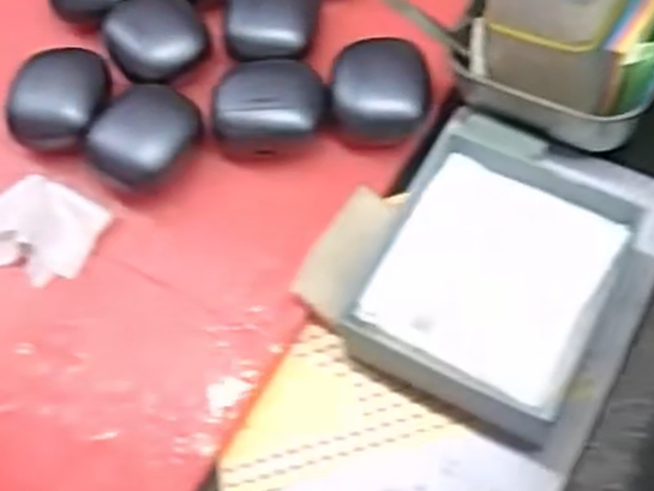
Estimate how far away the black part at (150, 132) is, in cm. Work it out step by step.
Edge pixels: (181, 93), (107, 181)
Actual size: about 5.8 cm
Size in the image = sqrt((181 - 107)^2 + (181 - 93)^2) = 115 px
Focal length: about 960 px
Depth = focal length * actual size / size in the image = 960 * 5.8 / 115 = 48.4 cm
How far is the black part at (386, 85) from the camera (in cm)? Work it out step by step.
Edge pixels: (380, 38), (380, 147)
Actual size: about 5.6 cm
Size in the image = 147 - 38 = 109 px
Depth = focal length * actual size / size in the image = 960 * 5.6 / 109 = 49.3 cm
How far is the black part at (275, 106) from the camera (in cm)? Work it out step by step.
Edge pixels: (210, 105), (326, 105)
Actual size: about 5.9 cm
Size in the image = 326 - 210 = 116 px
Depth = focal length * actual size / size in the image = 960 * 5.9 / 116 = 48.8 cm
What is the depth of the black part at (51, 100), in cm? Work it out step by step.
Edge pixels: (5, 99), (110, 99)
Actual size: about 5.4 cm
Size in the image = 110 - 5 = 105 px
Depth = focal length * actual size / size in the image = 960 * 5.4 / 105 = 49.4 cm
